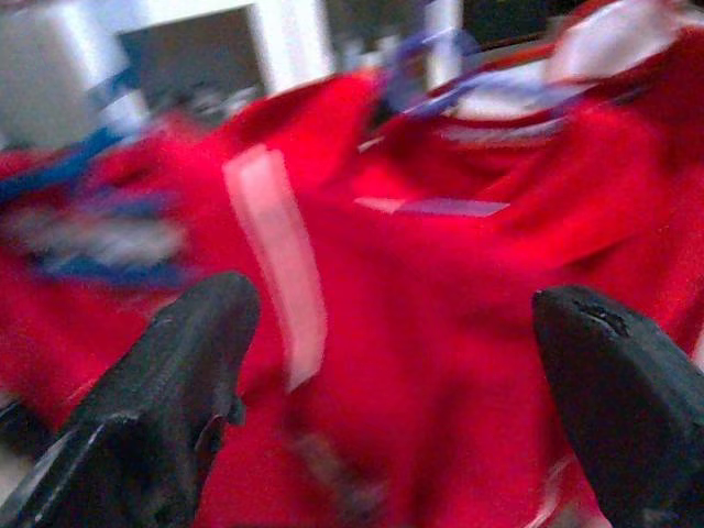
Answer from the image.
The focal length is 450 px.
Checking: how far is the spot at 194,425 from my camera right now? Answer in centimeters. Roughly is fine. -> 7cm
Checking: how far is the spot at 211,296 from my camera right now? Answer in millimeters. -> 83mm
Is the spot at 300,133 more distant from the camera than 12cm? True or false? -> true
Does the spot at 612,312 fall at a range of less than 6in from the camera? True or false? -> true
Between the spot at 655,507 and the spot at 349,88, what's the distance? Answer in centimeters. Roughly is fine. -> 22cm
